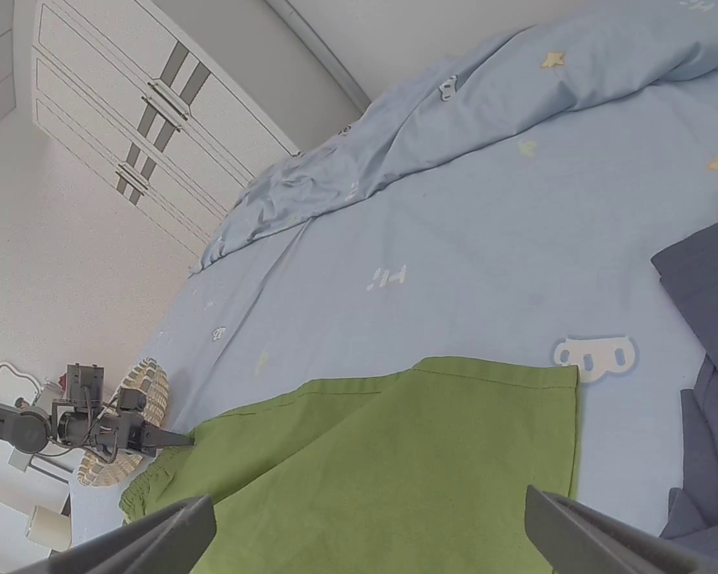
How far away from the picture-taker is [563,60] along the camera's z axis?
13.68 inches

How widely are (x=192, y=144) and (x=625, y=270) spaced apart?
1.708 m

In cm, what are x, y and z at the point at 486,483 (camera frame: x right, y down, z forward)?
(7.1, 10.6, 15.7)

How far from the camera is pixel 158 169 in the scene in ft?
5.486

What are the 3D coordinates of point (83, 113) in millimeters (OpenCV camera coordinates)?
(-1509, -1021, 1448)

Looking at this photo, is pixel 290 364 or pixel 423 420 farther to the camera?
pixel 290 364

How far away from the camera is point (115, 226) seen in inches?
83.95

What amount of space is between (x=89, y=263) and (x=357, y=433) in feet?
9.858

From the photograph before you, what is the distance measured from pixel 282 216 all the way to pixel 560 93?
0.607 m

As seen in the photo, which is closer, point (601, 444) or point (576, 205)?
point (601, 444)

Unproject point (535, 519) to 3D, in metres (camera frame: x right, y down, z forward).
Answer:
(0.051, 0.064, 0.073)

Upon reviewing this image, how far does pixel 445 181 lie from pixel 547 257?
0.225 metres

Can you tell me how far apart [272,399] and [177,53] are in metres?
1.391

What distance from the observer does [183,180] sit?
1688 millimetres

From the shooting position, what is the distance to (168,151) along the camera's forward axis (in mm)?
1528

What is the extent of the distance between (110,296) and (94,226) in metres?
0.616

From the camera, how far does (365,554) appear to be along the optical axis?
0.512ft

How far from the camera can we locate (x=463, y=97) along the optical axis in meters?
0.461

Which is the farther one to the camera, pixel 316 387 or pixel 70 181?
pixel 70 181

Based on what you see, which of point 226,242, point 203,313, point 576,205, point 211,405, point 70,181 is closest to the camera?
point 576,205

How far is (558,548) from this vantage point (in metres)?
0.060

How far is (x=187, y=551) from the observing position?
6.1cm

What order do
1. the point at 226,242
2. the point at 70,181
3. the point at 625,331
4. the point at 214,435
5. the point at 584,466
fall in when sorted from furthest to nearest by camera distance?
1. the point at 70,181
2. the point at 226,242
3. the point at 214,435
4. the point at 625,331
5. the point at 584,466
